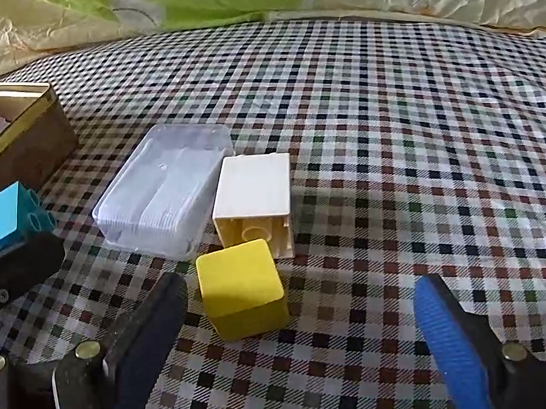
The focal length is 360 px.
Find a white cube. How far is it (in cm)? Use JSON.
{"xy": [254, 187], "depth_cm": 15.0}
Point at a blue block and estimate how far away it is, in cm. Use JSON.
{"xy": [3, 221], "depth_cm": 10.8}
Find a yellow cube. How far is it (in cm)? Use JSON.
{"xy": [244, 299], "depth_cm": 12.0}
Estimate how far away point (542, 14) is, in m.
0.306
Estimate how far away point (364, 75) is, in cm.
27.3
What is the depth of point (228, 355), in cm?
12.7
